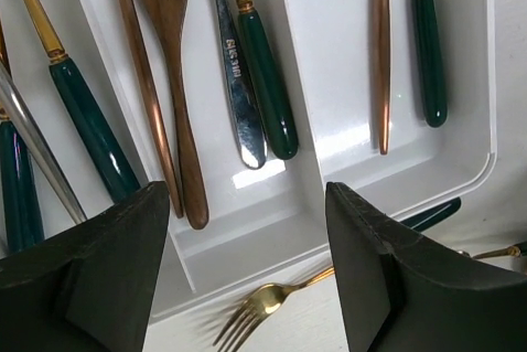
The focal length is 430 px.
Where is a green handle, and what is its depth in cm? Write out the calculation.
Pixel: (271, 94)
Endpoints: (250, 11), (287, 159)
Size in the image = √((287 − 250)² + (159 − 11)²) = 153 px
True size ≈ 7.9 cm
Depth = focal length × true size / size in the image = 430 × 7.9 / 153 = 22.2 cm
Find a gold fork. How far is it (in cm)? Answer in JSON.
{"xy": [266, 298], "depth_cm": 27.9}
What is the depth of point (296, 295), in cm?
28.9
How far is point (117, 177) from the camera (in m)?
0.204
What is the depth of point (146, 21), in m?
0.199
